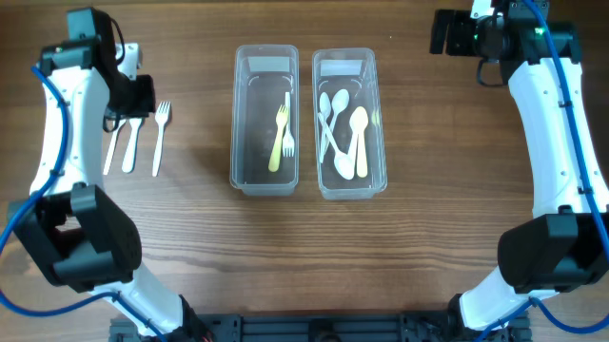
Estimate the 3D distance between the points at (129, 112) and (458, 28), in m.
0.541
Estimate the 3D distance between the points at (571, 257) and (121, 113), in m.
0.672
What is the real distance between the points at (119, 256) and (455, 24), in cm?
56.4
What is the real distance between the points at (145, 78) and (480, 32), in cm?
53.1
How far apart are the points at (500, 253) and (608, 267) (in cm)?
10.6
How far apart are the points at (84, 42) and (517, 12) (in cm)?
54.3
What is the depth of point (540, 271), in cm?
45.4
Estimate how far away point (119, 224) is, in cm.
47.5
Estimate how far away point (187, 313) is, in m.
0.704
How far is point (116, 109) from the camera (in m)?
0.701
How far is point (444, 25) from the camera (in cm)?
67.6
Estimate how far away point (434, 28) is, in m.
0.677
